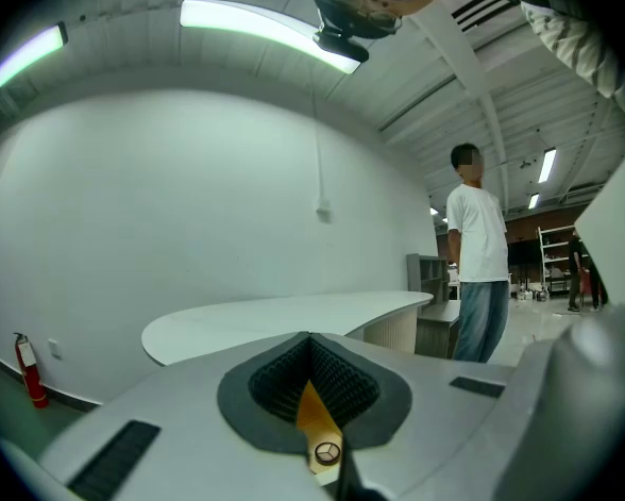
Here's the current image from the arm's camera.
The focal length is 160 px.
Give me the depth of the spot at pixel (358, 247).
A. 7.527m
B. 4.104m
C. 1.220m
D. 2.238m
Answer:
C.
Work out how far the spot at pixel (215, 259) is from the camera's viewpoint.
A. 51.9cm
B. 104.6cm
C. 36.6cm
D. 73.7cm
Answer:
D.
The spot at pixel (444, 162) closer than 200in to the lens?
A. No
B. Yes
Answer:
B.
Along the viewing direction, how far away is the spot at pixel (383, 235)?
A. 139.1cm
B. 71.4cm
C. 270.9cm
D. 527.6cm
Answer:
A.
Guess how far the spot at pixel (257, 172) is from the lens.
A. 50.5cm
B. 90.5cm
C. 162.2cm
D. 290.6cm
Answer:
B.
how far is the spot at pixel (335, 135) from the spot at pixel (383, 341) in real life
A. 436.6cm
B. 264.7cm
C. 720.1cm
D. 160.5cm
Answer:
D.
